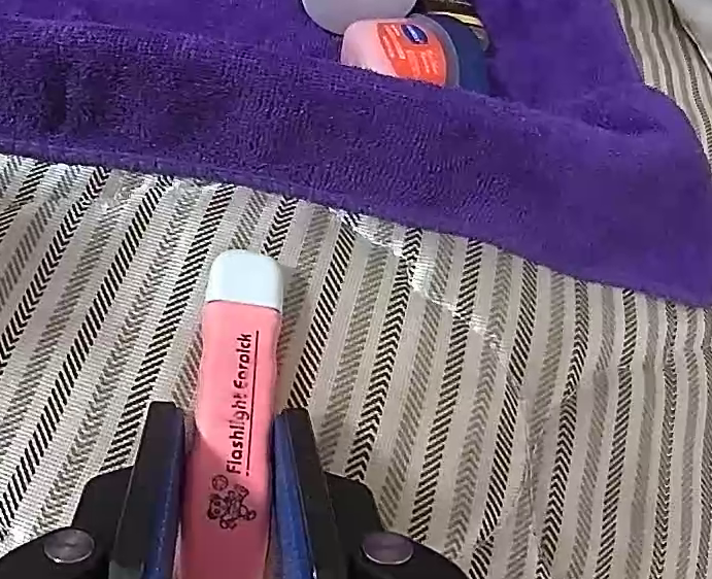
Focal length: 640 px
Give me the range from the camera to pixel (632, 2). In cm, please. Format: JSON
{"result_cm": 25.2}

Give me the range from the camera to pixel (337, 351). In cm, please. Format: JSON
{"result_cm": 14.0}

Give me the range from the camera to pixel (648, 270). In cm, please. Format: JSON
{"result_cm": 16.1}

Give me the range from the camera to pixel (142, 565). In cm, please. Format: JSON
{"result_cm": 7.4}

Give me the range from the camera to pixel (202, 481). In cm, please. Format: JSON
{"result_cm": 11.0}

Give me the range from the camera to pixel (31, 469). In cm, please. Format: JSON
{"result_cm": 11.1}

